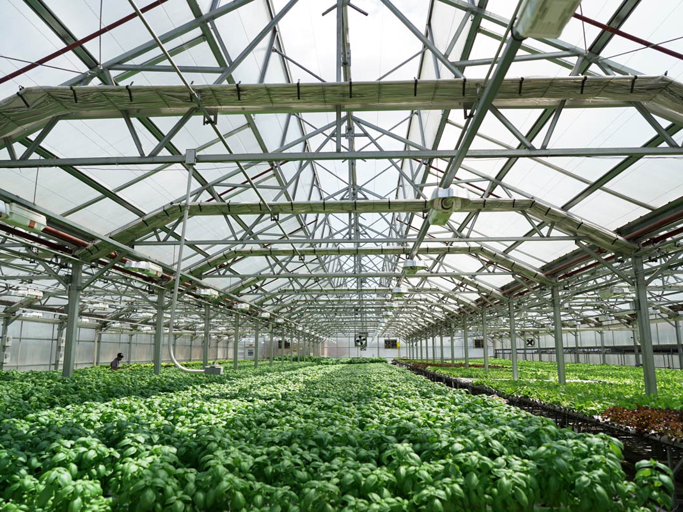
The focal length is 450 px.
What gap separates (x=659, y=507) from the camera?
5.62m

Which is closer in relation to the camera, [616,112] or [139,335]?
[616,112]

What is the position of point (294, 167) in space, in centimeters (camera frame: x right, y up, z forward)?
(-128, 241, 1220)

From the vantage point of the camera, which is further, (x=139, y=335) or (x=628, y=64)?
(x=139, y=335)

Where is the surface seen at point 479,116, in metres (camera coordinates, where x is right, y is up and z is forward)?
(1.63, 1.65, 5.33)

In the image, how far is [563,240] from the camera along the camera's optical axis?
10.9m

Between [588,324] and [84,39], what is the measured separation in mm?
41261

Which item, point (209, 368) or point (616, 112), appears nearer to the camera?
point (209, 368)

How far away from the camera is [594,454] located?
368 cm

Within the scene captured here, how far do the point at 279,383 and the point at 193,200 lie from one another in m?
5.64

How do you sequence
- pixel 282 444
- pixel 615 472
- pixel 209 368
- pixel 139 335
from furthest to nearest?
pixel 139 335 > pixel 209 368 > pixel 282 444 > pixel 615 472

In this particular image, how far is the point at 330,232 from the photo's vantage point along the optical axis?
18.2 meters

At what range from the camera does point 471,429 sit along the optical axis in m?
4.94

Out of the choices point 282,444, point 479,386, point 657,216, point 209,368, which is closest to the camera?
point 282,444

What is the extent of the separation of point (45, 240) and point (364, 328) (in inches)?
1783

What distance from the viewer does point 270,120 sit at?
9.95 metres

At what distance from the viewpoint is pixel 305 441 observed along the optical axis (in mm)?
4710

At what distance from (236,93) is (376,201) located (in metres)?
4.84

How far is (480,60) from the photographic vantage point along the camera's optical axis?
21.9 feet

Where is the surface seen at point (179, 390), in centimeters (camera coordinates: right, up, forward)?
(-399, -330, 1108)

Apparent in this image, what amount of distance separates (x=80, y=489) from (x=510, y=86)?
6.53 meters

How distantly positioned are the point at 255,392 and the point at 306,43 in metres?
7.18

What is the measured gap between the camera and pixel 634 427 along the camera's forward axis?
7661 millimetres
